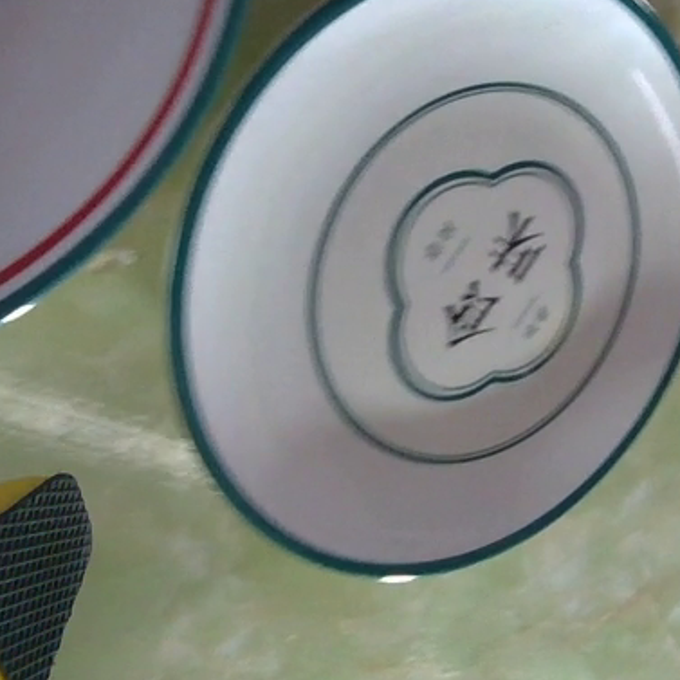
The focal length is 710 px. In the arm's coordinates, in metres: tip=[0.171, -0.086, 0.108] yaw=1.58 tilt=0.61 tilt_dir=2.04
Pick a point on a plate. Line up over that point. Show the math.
Plate: at (444, 251)
Spot straight below the gripper: (236, 299)
Error right in the picture ≈ 0.063 m
Error up in the picture ≈ 0.001 m
Picture right, in the arm's axes = (cos(yaw), sin(yaw)) = (cos(1.58), sin(1.58)) = (-0.009, 1.000)
Picture up, in the arm's axes = (-sin(yaw), cos(yaw)) = (-1.000, -0.009)
Move = error right × picture right + error up × picture up = 0.063 × (-0.009, 1.000) + 0.001 × (-1.000, -0.009) = (-0.002, 0.063) m
Target = tip + move = (0.171, -0.086) + (-0.002, 0.063) = (0.169, -0.023) m
Distance to move = √((-0.002)² + 0.063²) = 0.063 m
Lined up before the move (within 0.02 m)? 0.063 ≥ 0.02, so no
